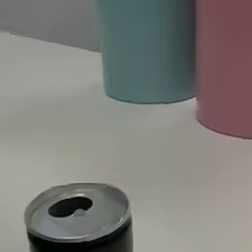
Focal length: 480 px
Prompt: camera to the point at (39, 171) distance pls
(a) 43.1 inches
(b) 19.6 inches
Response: (b)

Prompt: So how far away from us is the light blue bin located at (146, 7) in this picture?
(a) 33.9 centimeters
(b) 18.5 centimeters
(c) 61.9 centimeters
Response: (c)

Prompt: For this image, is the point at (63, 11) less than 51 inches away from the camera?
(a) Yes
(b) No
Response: (b)

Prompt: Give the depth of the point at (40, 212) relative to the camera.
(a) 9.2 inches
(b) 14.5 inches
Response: (a)

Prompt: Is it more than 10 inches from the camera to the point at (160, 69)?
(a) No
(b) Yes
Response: (b)

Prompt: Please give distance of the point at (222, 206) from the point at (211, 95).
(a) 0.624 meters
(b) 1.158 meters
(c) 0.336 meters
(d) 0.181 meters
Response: (d)

